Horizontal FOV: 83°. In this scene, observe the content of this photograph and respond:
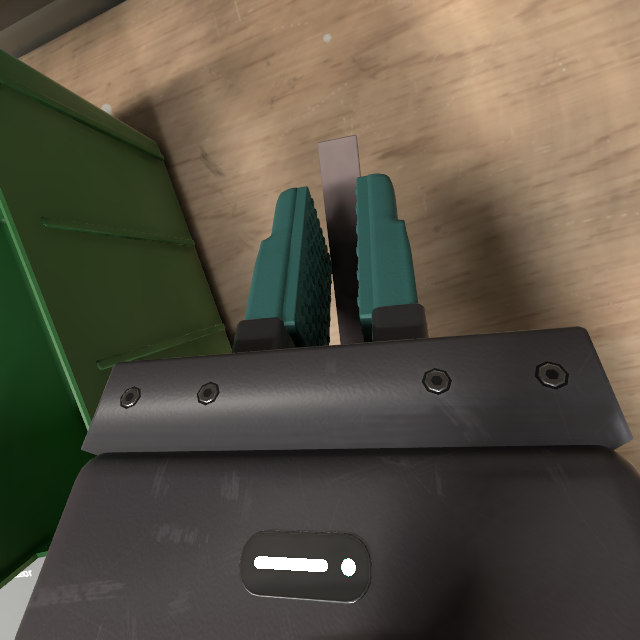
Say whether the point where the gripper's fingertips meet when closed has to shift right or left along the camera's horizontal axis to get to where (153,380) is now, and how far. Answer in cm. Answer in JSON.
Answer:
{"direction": "left", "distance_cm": 4.3}

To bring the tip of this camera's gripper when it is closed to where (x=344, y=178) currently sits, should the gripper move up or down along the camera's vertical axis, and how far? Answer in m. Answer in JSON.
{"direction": "up", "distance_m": 0.020}

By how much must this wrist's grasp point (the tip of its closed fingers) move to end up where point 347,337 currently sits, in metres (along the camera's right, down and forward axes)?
(0.003, 0.040, 0.017)

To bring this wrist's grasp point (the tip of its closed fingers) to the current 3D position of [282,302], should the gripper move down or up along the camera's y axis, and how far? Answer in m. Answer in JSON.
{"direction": "down", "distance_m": 0.029}

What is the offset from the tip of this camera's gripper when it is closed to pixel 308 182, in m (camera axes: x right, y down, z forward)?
(-0.015, -0.053, 0.099)

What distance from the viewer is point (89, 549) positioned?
5.9 centimetres

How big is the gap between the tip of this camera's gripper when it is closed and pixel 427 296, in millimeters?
111

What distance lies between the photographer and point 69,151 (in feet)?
0.531

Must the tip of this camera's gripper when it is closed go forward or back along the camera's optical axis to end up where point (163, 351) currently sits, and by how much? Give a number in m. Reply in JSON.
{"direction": "forward", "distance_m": 0.053}

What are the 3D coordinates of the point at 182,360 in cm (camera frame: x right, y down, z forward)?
(-2.9, 0.9, 7.7)

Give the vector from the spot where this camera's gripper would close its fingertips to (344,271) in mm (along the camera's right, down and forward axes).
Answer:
(2, 14, 13)

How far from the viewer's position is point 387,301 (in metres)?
0.081

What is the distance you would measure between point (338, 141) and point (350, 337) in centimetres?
7.4

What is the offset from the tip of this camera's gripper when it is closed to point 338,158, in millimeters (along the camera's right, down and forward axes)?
(-1, -27, 8)

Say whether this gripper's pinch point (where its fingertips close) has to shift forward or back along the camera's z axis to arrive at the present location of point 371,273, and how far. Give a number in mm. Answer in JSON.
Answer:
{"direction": "back", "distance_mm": 39}

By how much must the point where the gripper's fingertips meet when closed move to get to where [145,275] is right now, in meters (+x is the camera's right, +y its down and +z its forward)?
(-0.097, 0.010, 0.058)

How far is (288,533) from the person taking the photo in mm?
53

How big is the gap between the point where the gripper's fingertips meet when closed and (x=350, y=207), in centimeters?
1.4
